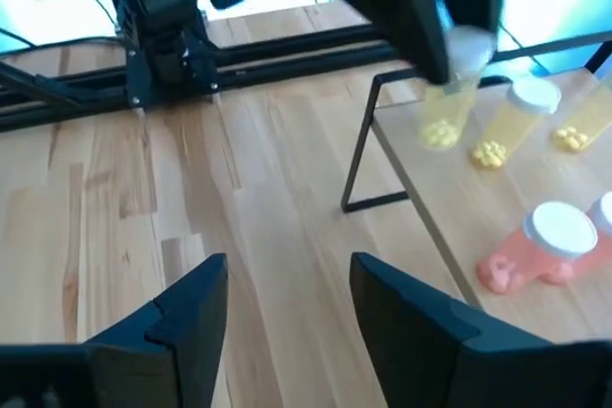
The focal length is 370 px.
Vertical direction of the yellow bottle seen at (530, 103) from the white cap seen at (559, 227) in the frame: up
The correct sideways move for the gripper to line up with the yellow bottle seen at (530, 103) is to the right.
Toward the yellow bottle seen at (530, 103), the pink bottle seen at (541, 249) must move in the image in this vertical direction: up.
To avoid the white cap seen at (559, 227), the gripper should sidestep left.
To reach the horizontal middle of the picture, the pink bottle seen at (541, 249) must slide left.
